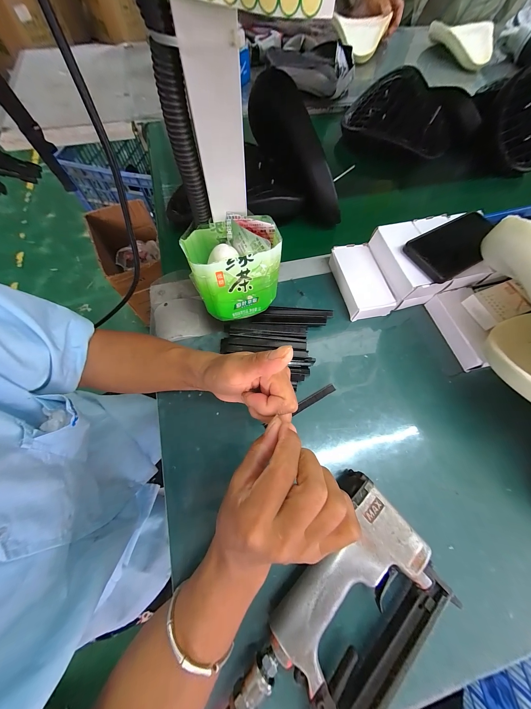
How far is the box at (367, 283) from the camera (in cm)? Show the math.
Edges: (347, 245), (376, 317)
Physical span: about 12.7 cm
Span in the image = sqrt((376 - 347)^2 + (317 - 245)^2) = 78 px
Focal length: about 230 px
Distance = focal length * physical span / span in the image = 230 * 12.7 / 78 = 37.4 cm
